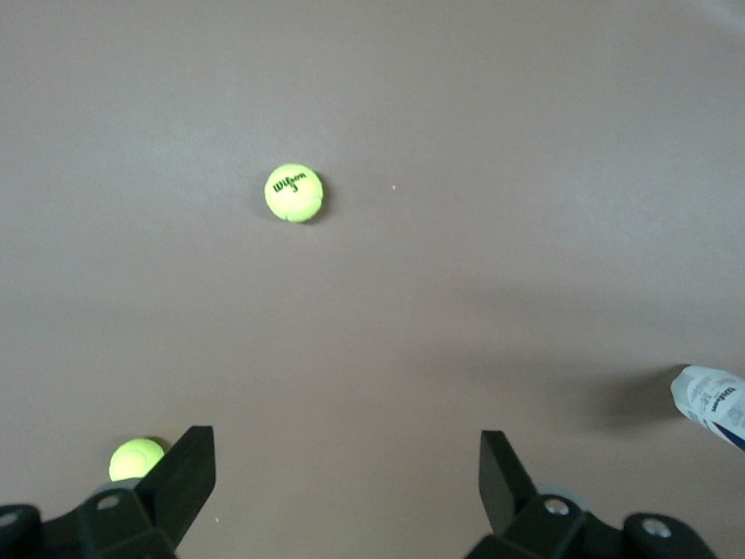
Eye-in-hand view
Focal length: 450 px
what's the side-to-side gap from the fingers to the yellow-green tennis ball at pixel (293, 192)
8.5 cm left
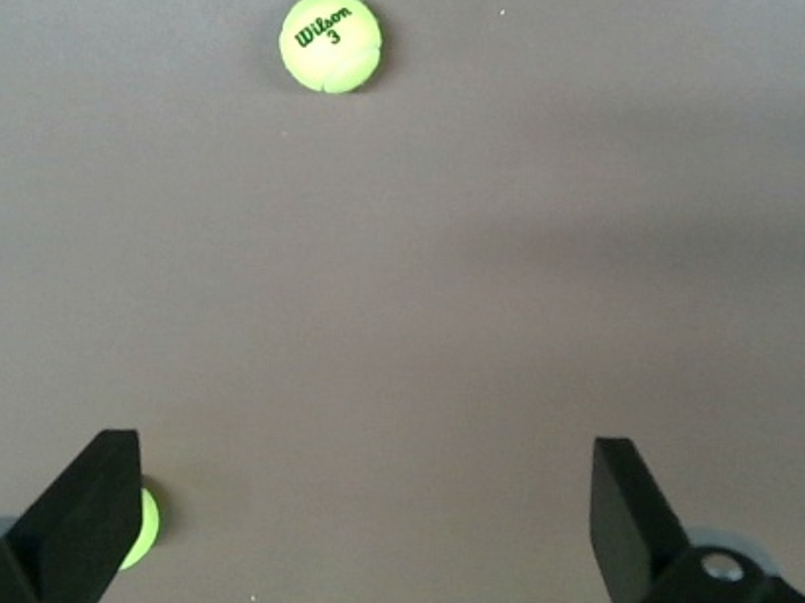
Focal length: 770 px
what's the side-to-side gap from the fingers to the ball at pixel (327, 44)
4.8 cm left
